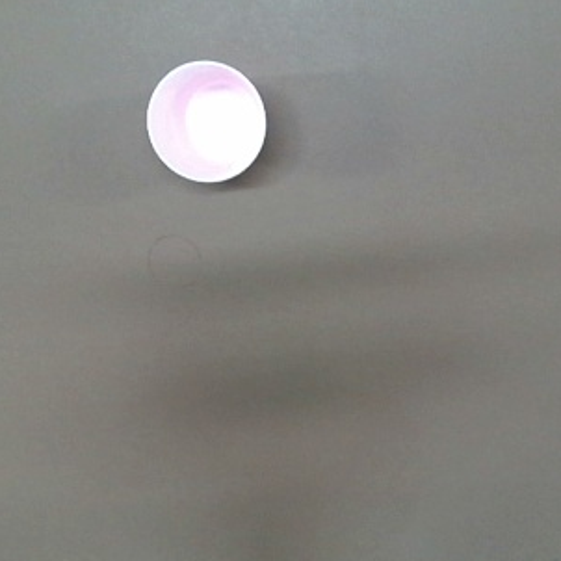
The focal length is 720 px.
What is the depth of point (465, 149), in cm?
54.1
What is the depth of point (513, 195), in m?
0.550
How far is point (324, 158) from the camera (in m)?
0.547
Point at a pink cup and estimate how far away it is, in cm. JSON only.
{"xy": [205, 114], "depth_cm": 51.8}
